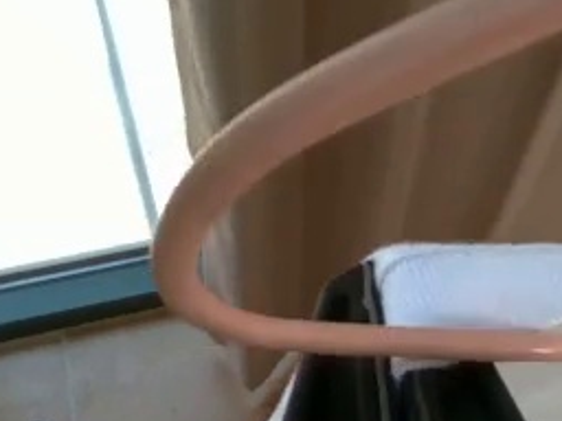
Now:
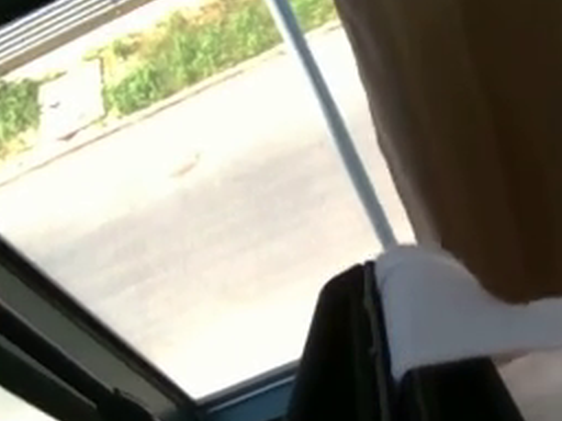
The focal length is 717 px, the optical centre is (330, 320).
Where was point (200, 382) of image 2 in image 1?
out of view
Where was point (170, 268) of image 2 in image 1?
out of view
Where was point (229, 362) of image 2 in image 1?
out of view
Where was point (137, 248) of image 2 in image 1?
out of view
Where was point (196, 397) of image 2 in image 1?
out of view
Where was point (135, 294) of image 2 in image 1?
out of view
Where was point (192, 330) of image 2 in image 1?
out of view
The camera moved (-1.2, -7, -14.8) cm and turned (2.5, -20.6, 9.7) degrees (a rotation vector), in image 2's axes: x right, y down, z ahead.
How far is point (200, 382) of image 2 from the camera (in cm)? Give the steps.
In image 1: out of view, so can't triangulate
Depth by eye: about 150.9 cm
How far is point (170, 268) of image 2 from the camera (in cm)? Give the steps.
In image 1: out of view, so can't triangulate
Depth by eye: about 123.0 cm
